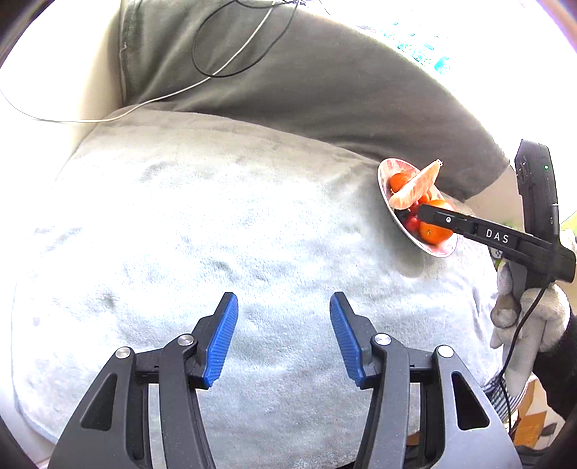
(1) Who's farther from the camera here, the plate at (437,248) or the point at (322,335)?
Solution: plate at (437,248)
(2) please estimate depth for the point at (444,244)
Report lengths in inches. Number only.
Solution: 10.9
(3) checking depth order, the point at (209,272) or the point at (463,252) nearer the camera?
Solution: point at (209,272)
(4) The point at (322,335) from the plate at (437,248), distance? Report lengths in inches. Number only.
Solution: 8.6
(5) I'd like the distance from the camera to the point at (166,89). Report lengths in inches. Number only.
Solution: 10.1
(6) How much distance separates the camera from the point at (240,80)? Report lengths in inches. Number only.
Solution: 10.2
